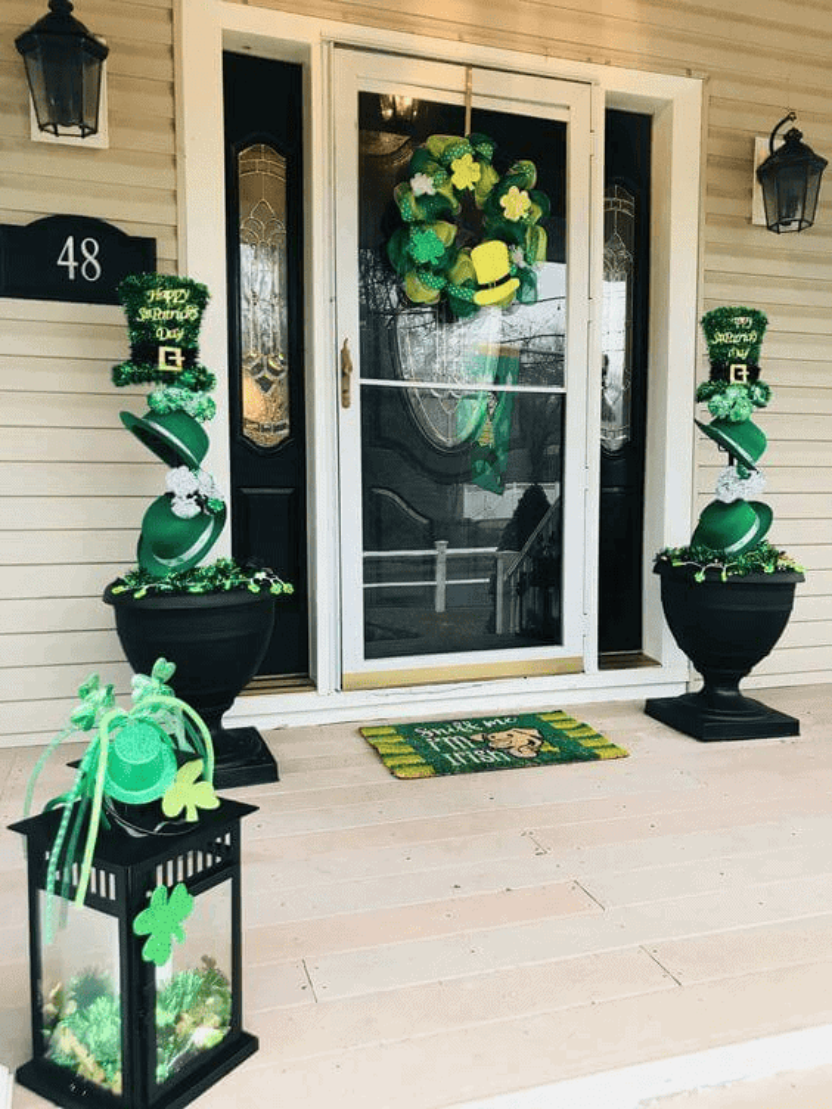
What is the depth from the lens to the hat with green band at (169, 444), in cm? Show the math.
Edges: (124, 411), (196, 469)
Actual size across the view ≈ 26.5 cm
Size in pixels = √((196 − 124)² + (469 − 411)²) = 92 px
Focal length ≈ 930 px
Distance = focal length × actual size ÷ size in pixels = 930 × 26.5 ÷ 92 = 267.9 cm
